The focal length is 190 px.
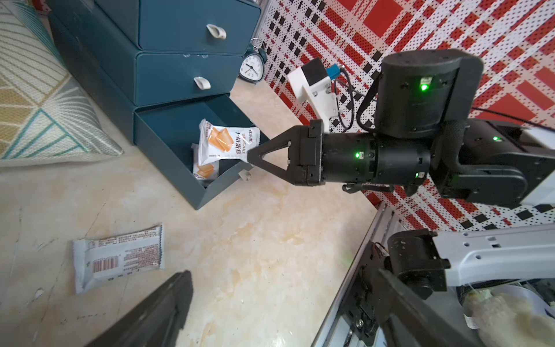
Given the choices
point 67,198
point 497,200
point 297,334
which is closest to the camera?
point 497,200

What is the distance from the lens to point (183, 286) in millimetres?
93

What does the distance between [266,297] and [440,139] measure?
27.9 centimetres

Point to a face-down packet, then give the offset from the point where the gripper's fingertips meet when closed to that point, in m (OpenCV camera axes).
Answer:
(120,258), offset (-0.176, 0.039, 0.118)

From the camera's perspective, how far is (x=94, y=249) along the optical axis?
0.208 metres

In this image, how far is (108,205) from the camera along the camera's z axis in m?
0.250

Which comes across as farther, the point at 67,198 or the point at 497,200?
the point at 67,198

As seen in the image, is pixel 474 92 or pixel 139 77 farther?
pixel 139 77

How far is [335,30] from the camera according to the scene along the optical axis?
0.583m

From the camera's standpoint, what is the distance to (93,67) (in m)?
0.274

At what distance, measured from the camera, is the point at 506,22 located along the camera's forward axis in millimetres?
394

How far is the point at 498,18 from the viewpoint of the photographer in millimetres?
398

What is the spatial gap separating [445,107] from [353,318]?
32.4 centimetres

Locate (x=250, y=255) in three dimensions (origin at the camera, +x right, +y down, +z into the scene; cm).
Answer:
(-4.7, 12.4, 30.8)

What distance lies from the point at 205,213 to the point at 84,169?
165 mm

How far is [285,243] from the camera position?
35.2 centimetres

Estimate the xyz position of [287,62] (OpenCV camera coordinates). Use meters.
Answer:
(0.027, -0.366, 0.702)

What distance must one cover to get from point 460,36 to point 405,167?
0.462 meters
